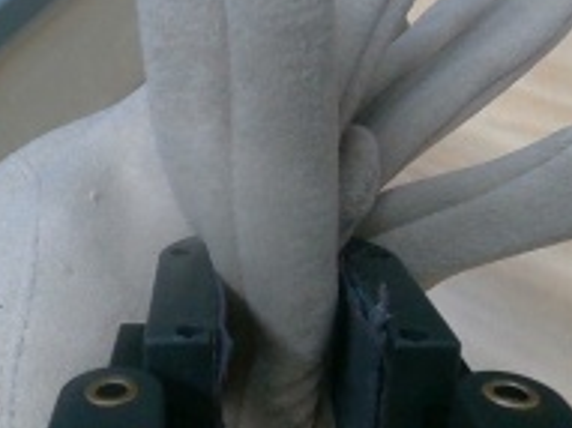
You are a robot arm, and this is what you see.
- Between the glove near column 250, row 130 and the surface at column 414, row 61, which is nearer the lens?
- the glove near column 250, row 130
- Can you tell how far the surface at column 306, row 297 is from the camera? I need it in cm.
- approx. 9.2 centimetres
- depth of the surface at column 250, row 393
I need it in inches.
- approx. 3.7 inches
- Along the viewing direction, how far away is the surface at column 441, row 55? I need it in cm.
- approx. 12.0 centimetres
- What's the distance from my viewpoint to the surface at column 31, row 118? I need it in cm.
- approx. 25.6 centimetres
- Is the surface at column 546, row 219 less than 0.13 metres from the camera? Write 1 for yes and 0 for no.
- 1
